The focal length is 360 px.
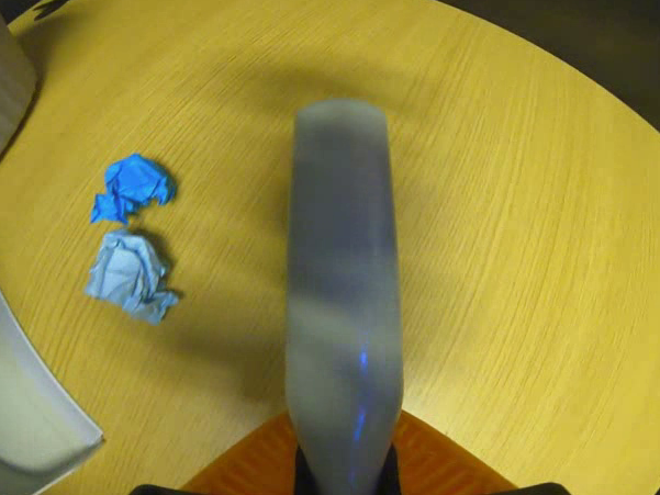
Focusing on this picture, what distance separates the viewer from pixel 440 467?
8.0 cm

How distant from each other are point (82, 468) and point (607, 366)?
0.342 metres

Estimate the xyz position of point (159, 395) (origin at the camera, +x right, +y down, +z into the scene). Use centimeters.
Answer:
(-8.8, 8.5, 15.0)

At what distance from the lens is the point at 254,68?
21.2cm

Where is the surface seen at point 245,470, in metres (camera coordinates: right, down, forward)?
(-0.025, 0.073, 0.081)

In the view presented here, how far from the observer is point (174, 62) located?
0.703ft

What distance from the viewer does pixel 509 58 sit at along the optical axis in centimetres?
23.3

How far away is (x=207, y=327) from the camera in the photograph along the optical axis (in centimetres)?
16.3

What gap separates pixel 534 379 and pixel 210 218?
0.675ft

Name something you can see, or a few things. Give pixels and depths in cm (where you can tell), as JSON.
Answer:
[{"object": "small grey broom", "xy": [342, 287]}, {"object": "crumpled pale blue paper", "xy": [131, 276], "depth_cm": 15.6}]

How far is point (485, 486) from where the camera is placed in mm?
67

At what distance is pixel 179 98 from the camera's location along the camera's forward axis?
203mm

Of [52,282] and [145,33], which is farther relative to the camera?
[145,33]

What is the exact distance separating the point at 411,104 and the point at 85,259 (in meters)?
0.227

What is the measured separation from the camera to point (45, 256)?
167 mm

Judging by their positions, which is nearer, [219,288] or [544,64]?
[219,288]

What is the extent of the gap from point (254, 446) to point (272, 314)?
80 mm
